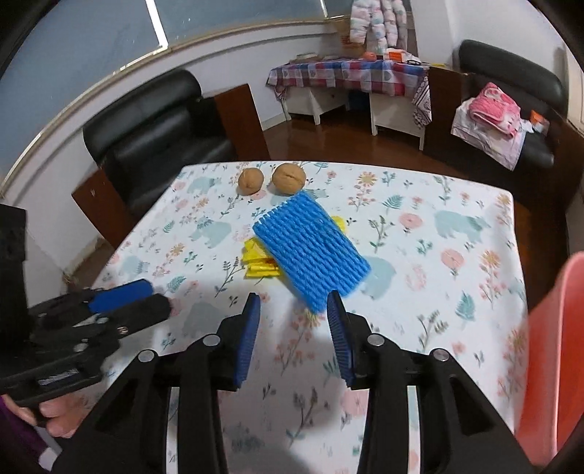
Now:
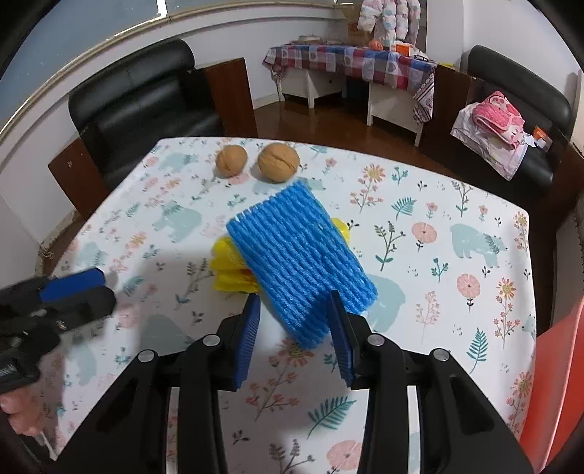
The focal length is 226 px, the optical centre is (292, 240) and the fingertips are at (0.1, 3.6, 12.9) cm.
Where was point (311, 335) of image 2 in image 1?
[321, 303]
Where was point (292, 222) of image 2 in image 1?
[299, 218]
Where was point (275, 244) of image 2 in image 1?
[287, 235]
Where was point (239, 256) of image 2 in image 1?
[264, 249]
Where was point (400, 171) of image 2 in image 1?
[388, 174]
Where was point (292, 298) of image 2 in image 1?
[304, 274]
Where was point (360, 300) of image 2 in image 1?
[357, 273]
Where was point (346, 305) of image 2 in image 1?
[346, 276]
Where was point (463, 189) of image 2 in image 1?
[445, 181]
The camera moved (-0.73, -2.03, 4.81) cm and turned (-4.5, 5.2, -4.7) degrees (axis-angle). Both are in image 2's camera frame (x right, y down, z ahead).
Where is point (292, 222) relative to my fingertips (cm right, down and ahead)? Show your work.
Same point in image 1: (299, 218)
Lens distortion: small
With the camera's turn undone = (299, 218) rotated by (4.5, -5.2, 4.7) degrees = (281, 200)
Parallax in y = 200 - 222 = -22 px
Pixels from centre = 200 - 240 = -40 px
Depth = (focal length * move down - pixels from centre * move ahead) / parallax = (226 * (-2.03) - (-40) * 4.81) / (-22) = (-458.78 - (-192.4)) / (-22) = -266.38 / (-22) = 12.1 cm
Right of the camera = (x - centre x) * depth / focal length = (292 - 292) * 12.1 / 226 = 0.0 cm
Down from the camera = (y - centre y) * depth / focal length = (222 - 240) * 12.1 / 226 = -1.0 cm
From the fingertips = (right, down, depth) - fingertips = (0.0, -1.0, 12.1) - (0.1, 3.6, 12.9) = (-0.1, -4.6, -0.8) cm
Would the fingertips close on that exact spot? no
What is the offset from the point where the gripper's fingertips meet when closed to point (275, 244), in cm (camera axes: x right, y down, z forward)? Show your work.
Same point in image 1: (287, 235)
Lens distortion: small
With the camera's turn undone = (287, 235) rotated by (4.5, -5.2, 4.7) degrees = (267, 216)
Parallax in y = 216 - 244 = -28 px
Pixels from centre = 216 - 240 = -24 px
Depth = (focal length * move down - pixels from centre * move ahead) / parallax = (226 * (-2.03) - (-24) * 4.81) / (-28) = (-458.78 - (-115.44)) / (-28) = -343.34 / (-28) = 12.3 cm
Right of the camera = (x - centre x) * depth / focal length = (275 - 292) * 12.3 / 226 = -0.9 cm
Down from the camera = (y - centre y) * depth / focal length = (244 - 240) * 12.3 / 226 = 0.2 cm
From the fingertips = (right, down, depth) - fingertips = (-0.9, 0.2, 12.3) - (0.1, 3.6, 12.9) = (-1.0, -3.4, -0.6) cm
Would the fingertips close on that exact spot? no
